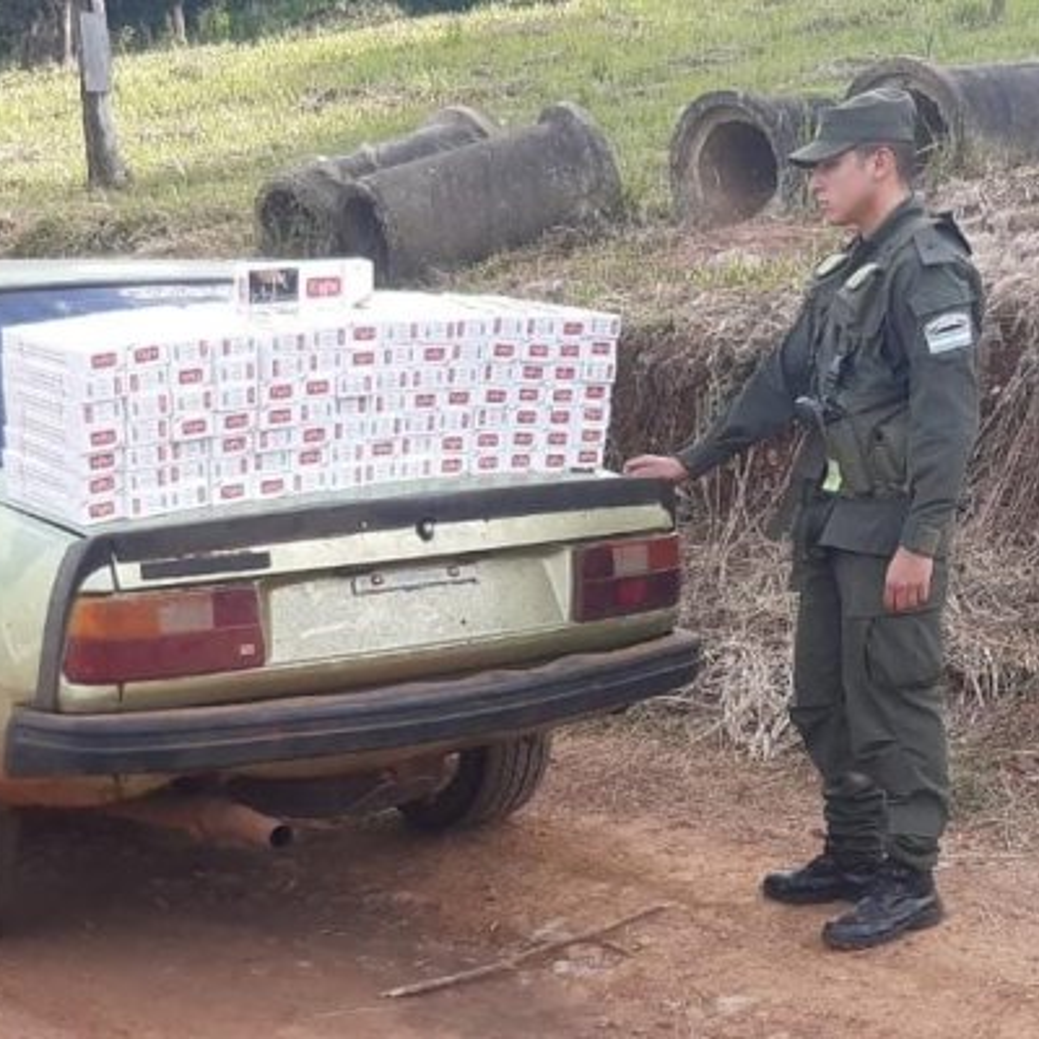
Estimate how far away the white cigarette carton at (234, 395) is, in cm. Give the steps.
Edges: (217, 397), (260, 396)
Physical size ~ 8.7 cm
Size in pixels = sqrt((260 - 217)**2 + (397 - 396)**2) = 43 px
Focal length ~ 2150 px
Depth = focal length * physical size / size in pixels = 2150 * 8.7 / 43 = 435.0 cm
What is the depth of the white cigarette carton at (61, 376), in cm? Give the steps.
Edges: (1, 379), (120, 375)
Physical size ~ 23.3 cm
Size in pixels = sqrt((120 - 1)**2 + (379 - 375)**2) = 119 px
Depth = focal length * physical size / size in pixels = 2150 * 23.3 / 119 = 421.0 cm
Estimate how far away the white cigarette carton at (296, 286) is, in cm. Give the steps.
Edges: (236, 286), (374, 280)
Physical size ~ 29.6 cm
Size in pixels = sqrt((374 - 236)**2 + (286 - 280)**2) = 138 px
Depth = focal length * physical size / size in pixels = 2150 * 29.6 / 138 = 461.2 cm
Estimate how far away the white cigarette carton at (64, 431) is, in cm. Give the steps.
Edges: (3, 432), (125, 434)
Physical size ~ 23.6 cm
Size in pixels = sqrt((125 - 3)**2 + (434 - 432)**2) = 122 px
Depth = focal length * physical size / size in pixels = 2150 * 23.6 / 122 = 415.9 cm
